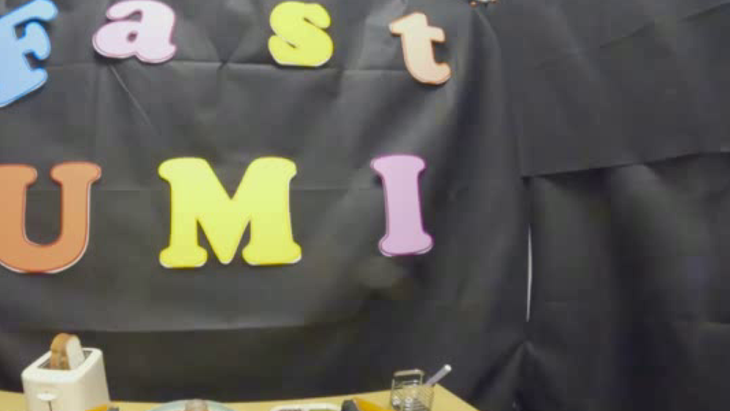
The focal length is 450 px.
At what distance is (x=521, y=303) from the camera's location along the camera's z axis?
4.356 feet

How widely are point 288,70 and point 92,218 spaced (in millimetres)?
694

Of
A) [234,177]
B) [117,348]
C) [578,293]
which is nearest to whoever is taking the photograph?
[117,348]

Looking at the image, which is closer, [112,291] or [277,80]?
[112,291]

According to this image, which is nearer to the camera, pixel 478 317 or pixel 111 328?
pixel 111 328

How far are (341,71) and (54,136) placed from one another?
2.674ft

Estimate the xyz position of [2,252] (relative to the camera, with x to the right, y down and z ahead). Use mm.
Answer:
(-843, 117, 800)

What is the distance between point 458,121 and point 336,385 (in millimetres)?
934

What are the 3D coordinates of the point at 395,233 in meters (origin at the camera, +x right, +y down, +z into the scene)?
(0.083, 0.084, 1.206)

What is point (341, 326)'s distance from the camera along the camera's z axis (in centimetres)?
110.4

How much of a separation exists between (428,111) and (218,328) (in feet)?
2.986

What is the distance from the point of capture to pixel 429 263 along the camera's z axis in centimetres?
124.1

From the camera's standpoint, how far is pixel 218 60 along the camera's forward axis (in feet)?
3.666

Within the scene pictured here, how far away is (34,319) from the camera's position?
0.803 metres

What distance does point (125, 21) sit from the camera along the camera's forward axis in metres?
1.031

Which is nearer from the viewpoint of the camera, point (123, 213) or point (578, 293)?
point (123, 213)

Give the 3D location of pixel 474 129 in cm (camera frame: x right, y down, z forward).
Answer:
(35.8, -27.3, 138.5)

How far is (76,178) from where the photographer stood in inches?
35.87

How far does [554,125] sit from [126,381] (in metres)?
1.451

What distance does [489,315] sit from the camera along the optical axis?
128.8 centimetres

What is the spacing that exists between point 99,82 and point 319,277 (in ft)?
2.675

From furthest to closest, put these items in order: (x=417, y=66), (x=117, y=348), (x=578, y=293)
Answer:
(x=417, y=66)
(x=578, y=293)
(x=117, y=348)

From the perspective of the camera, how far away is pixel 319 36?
1.250 meters
